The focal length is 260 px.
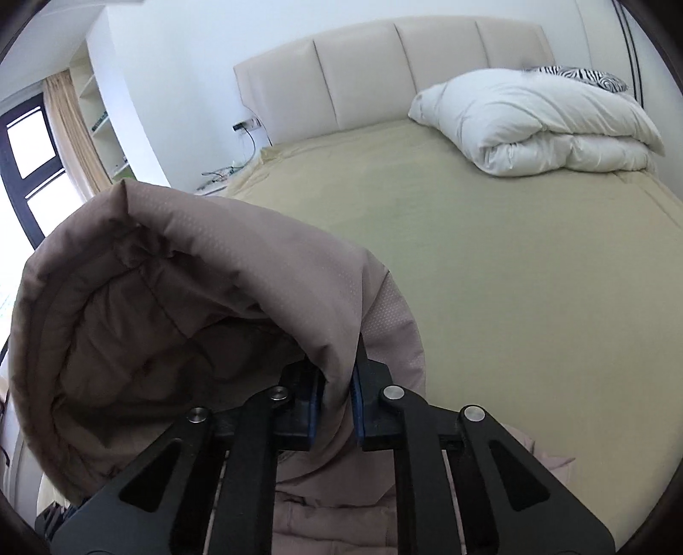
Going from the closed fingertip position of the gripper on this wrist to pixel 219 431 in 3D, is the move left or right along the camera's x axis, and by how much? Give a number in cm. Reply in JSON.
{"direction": "left", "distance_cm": 3.7}

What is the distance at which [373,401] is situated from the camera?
0.081 meters

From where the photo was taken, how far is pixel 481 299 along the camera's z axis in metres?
0.363

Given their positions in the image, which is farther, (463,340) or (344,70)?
(344,70)

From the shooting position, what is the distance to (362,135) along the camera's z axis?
123.3 centimetres

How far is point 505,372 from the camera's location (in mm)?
269

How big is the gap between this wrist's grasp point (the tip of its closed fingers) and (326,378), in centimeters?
3.5

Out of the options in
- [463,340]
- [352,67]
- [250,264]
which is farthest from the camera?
[352,67]

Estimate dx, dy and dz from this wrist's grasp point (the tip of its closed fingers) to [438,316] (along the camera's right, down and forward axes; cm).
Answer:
(15.4, 2.2, 24.1)

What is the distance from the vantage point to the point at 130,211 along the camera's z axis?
0.081m

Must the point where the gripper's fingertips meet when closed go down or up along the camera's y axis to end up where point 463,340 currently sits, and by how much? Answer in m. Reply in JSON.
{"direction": "down", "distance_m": 0.051}

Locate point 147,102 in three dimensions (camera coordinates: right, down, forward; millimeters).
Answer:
(-1558, -1466, 1452)

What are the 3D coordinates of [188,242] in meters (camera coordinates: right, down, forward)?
(-0.052, -0.012, 0.085)

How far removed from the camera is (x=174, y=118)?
1.667m

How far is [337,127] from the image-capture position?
1.244 m

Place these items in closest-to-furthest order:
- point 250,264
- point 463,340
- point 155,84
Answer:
point 250,264
point 463,340
point 155,84

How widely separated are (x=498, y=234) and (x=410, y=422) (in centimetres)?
50.4

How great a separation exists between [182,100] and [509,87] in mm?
2343

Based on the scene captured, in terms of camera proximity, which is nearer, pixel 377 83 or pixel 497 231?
pixel 497 231

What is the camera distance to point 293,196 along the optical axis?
0.864 meters

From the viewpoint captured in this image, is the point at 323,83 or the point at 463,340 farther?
the point at 323,83

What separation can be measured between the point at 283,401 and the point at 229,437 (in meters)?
0.022

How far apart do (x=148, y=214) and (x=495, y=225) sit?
1.858 ft

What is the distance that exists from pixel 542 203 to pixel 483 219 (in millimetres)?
166

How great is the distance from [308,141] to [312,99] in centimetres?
25.3

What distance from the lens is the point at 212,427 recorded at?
0.225 ft

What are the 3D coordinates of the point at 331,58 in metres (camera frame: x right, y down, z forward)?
(-0.006, -1.082, 0.989)
